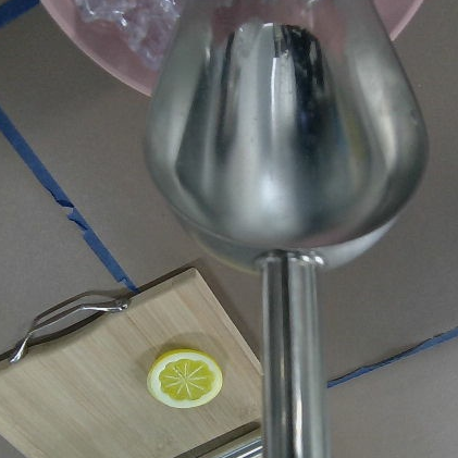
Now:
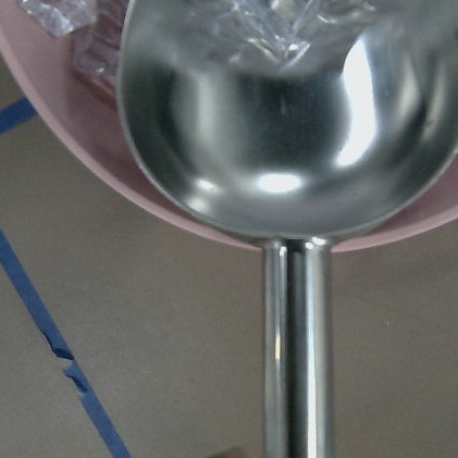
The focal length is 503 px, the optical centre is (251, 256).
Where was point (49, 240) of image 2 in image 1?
[44, 117]
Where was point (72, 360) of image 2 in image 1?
[72, 208]
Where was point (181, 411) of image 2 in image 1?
[158, 237]
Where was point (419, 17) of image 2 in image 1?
out of view
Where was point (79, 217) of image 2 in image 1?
[67, 97]
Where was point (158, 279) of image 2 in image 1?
[133, 142]
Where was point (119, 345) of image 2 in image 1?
[108, 194]
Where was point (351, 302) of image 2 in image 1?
hidden
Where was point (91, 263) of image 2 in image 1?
[80, 133]
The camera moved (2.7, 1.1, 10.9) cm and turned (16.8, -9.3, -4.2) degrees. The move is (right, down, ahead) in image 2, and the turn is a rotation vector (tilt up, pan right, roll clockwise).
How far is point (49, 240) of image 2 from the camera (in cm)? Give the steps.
In image 1: (44, 117)
Lens distortion: small
Without the rotation = (44, 117) rotated by (-16.8, 9.3, 4.2) degrees = (145, 260)
Parallax in x = 145 − 49 = 96 px
Pixels from centre = 145 − 251 = -106 px
Depth = (focal length × move right − pixels from centre × move ahead) / parallax = (503 × 2.7 − (-106) × 10.9) / 96 = (1358.1 − (-1155.4)) / 96 = 2513.5 / 96 = 26.2 cm
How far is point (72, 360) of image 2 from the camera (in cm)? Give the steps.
In image 1: (72, 208)
Lens distortion: small
Without the rotation = (72, 208) rotated by (-16.8, 9.3, 4.2) degrees = (157, 346)
Parallax in x = 157 − 72 = 85 px
Pixels from centre = 157 − 251 = -94 px
Depth = (focal length × move right − pixels from centre × move ahead) / parallax = (503 × 2.7 − (-94) × 10.9) / 85 = (1358.1 − (-1024.6)) / 85 = 2382.7 / 85 = 28.0 cm
